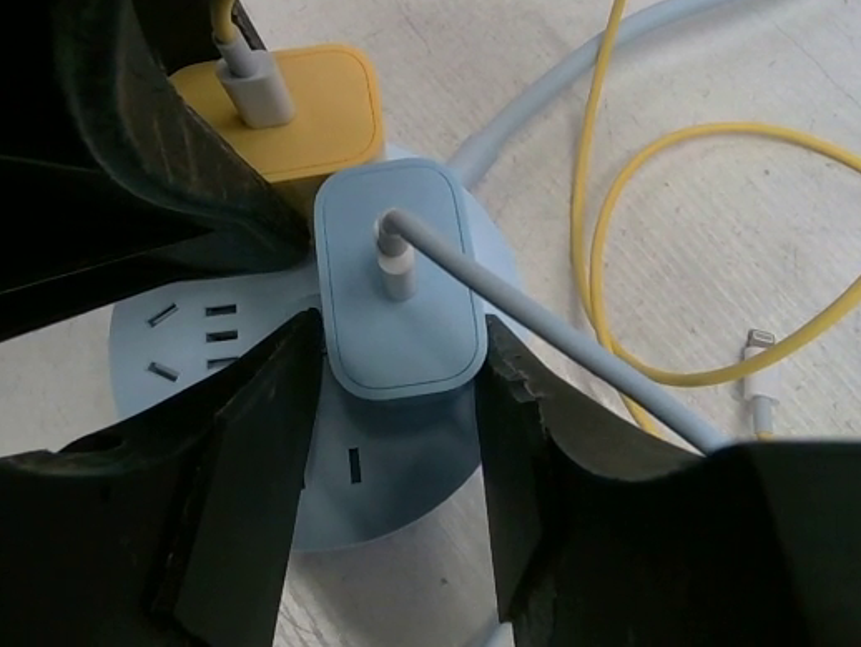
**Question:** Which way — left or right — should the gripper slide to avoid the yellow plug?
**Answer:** right

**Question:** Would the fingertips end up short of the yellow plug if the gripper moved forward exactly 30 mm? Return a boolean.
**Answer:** false

